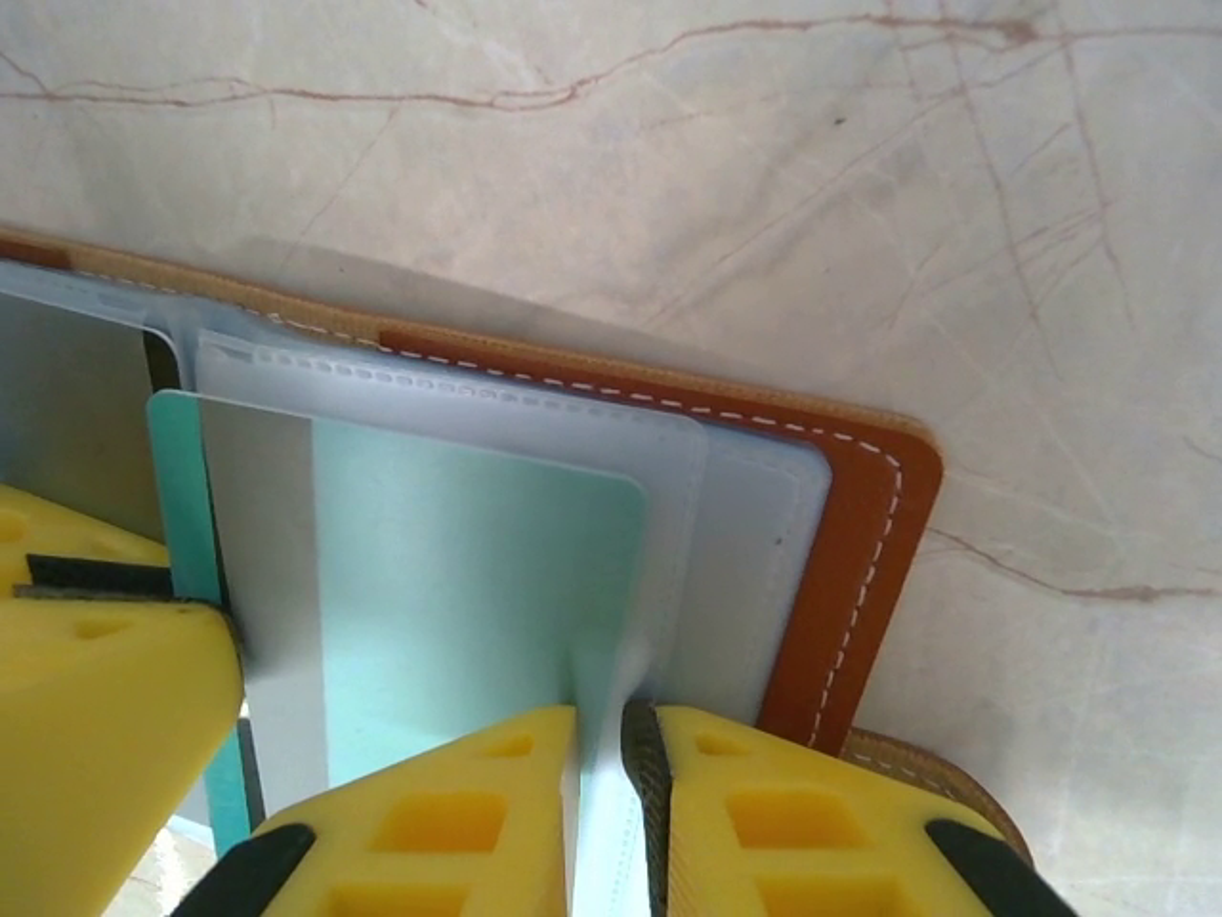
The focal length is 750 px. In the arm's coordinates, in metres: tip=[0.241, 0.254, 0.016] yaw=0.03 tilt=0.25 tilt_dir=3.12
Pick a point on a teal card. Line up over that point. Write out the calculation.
Teal card: at (478, 574)
Going straight down, the gripper lands at: (614, 744)
Offset right in the image ~ -0.015 m
Offset up in the image ~ 0.024 m
Image right, in the arm's axes = (cos(yaw), sin(yaw)) = (cos(0.03), sin(0.03)) = (1.000, 0.030)
Image up, in the arm's axes = (-sin(yaw), cos(yaw)) = (-0.030, 1.000)
Move = offset right * image right + offset up * image up = -0.015 * (1.000, 0.030) + 0.024 * (-0.030, 1.000) = (-0.016, 0.024) m
Target = tip + move = (0.241, 0.254) + (-0.016, 0.024) = (0.225, 0.278) m
Distance to move = sqrt((-0.016)**2 + 0.024**2) = 0.029 m
Lined up before moving (within 0.02 m)? 0.029 >= 0.02, so no
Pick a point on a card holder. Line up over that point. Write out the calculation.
Card holder: at (841, 554)
Going straight down, the gripper lands at: (614, 744)
Offset right in the image ~ 0.023 m
Offset up in the image ~ 0.030 m
Image right, in the arm's axes = (cos(yaw), sin(yaw)) = (cos(0.03), sin(0.03)) = (1.000, 0.030)
Image up, in the arm's axes = (-sin(yaw), cos(yaw)) = (-0.030, 1.000)
Move = offset right * image right + offset up * image up = 0.023 * (1.000, 0.030) + 0.030 * (-0.030, 1.000) = (0.022, 0.031) m
Target = tip + move = (0.241, 0.254) + (0.022, 0.031) = (0.263, 0.285) m
Distance to move = sqrt(0.022**2 + 0.031**2) = 0.038 m
Lined up before moving (within 0.02 m)? 0.038 >= 0.02, so no
